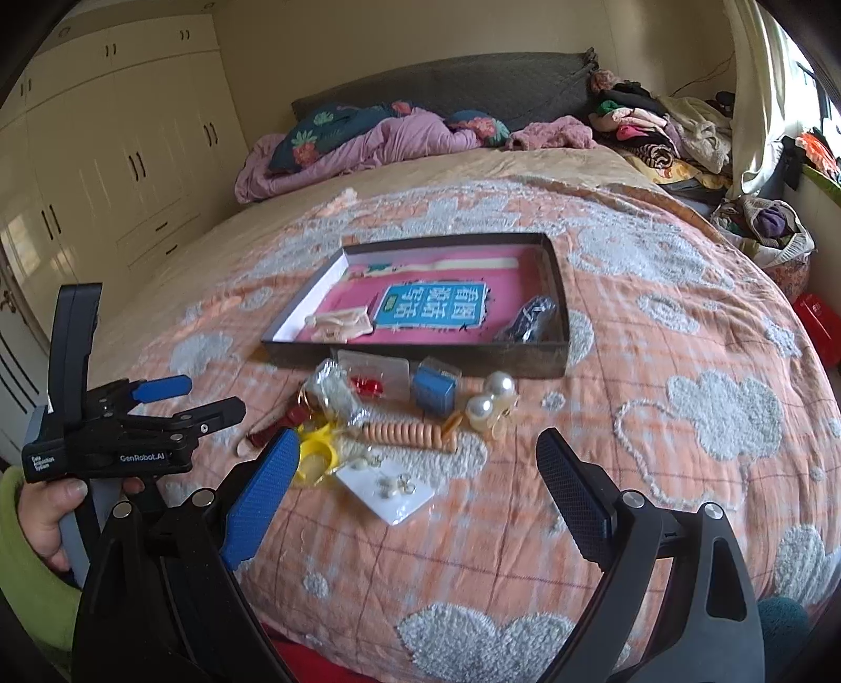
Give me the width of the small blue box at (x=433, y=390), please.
Something like 0.034 meters.
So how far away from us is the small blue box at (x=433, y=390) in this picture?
I'd estimate 0.232 meters.
